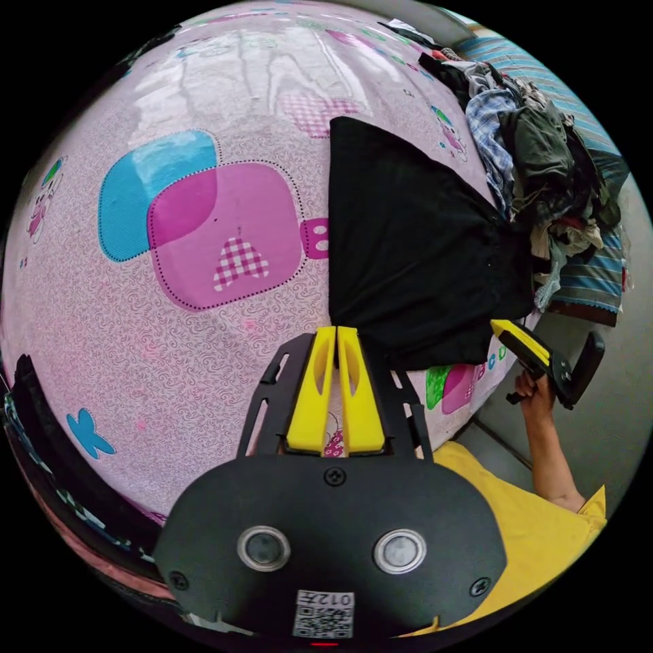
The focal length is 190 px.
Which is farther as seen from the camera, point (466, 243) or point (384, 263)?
point (466, 243)

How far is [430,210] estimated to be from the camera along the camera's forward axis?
0.748 feet

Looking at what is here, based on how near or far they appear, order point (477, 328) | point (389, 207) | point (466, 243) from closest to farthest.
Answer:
point (389, 207)
point (466, 243)
point (477, 328)

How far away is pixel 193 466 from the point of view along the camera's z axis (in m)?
0.188

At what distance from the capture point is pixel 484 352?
1.103 feet

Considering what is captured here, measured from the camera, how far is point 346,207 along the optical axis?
193 millimetres

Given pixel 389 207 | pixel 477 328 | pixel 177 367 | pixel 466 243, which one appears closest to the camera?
pixel 177 367

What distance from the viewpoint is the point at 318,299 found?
0.702 ft

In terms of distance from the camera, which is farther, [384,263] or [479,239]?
[479,239]

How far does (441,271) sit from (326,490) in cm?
30.9

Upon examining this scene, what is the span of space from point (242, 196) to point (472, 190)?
16.38 inches

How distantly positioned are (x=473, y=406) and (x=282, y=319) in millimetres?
586

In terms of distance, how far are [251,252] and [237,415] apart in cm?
18.5

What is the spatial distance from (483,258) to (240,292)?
17.24 inches

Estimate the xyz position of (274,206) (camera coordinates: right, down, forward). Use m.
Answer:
(-0.056, -0.131, 0.172)

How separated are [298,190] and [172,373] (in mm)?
242

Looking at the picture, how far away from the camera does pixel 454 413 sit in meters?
0.393

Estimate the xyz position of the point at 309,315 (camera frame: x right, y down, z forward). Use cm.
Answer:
(-2.0, -1.7, 21.4)

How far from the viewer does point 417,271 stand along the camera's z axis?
0.789ft

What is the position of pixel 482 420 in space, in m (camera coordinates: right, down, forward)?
(2.813, 1.607, 2.566)

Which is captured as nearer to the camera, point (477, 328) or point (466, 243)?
point (466, 243)

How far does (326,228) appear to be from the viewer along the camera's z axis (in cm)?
19.9

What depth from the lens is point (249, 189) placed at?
15.8 cm
